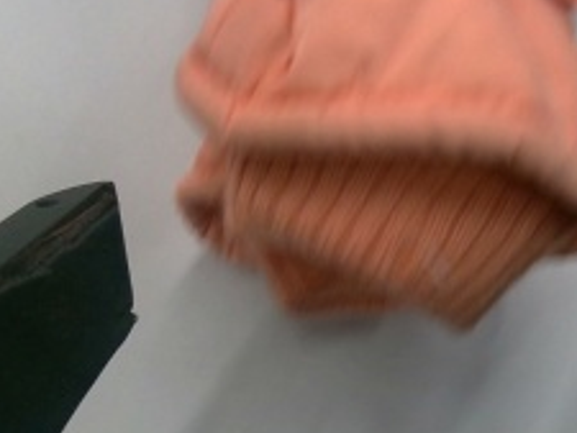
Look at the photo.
1. closer one? the spot at pixel (x=175, y=126) / the spot at pixel (x=106, y=280)
Answer in a sentence.
Looking at the spot at pixel (x=175, y=126) and the spot at pixel (x=106, y=280), what sits nearer the lens is the spot at pixel (x=106, y=280).
2. Depth reading at the spot at pixel (x=214, y=400)? Use cm. Roughly is fine. Answer in a sentence.
The distance between the lens and the spot at pixel (x=214, y=400) is 15 centimeters.
3. Which is closer to where the photo was taken from, the spot at pixel (x=147, y=70) or the spot at pixel (x=380, y=275)? Answer in a sentence.
Of the spot at pixel (x=147, y=70) and the spot at pixel (x=380, y=275), the camera is closer to the spot at pixel (x=380, y=275).
